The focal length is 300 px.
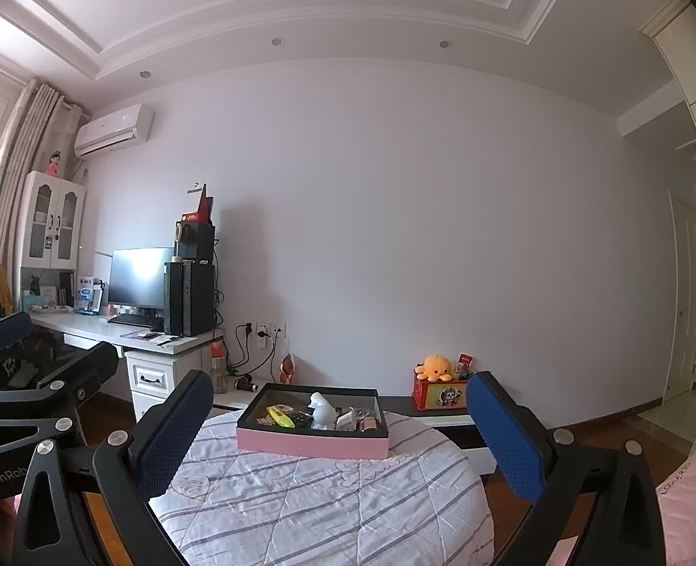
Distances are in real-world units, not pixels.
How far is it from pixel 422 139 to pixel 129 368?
2012 mm

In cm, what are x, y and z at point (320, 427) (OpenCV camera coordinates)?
(-5.2, 28.3, 54.6)

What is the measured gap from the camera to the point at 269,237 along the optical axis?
1648 mm

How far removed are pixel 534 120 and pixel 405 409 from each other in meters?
2.095

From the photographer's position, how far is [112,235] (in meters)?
1.690

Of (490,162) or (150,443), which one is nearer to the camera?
(150,443)

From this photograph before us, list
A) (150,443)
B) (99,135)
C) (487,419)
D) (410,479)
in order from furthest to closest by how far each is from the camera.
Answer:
(99,135) → (410,479) → (487,419) → (150,443)

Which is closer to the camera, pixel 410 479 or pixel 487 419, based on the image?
pixel 487 419

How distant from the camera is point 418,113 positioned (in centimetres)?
166.1

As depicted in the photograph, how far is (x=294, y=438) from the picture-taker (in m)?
0.481

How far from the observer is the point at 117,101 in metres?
1.750

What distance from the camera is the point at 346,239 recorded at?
1.639 meters

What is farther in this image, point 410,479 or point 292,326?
point 292,326

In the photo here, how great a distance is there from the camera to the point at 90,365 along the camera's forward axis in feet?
0.309

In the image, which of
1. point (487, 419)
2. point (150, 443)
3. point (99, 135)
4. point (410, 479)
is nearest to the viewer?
point (150, 443)

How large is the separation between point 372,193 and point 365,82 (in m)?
0.817

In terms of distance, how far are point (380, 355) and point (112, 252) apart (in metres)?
1.961

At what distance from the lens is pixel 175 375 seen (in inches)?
43.57

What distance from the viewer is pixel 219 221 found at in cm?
166.0

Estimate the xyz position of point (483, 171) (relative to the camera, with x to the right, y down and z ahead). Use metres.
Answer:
(0.834, -0.681, 1.640)

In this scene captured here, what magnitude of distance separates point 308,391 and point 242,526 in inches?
17.42

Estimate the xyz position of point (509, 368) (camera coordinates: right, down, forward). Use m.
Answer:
(0.976, 0.511, 1.595)

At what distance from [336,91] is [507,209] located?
1.303m
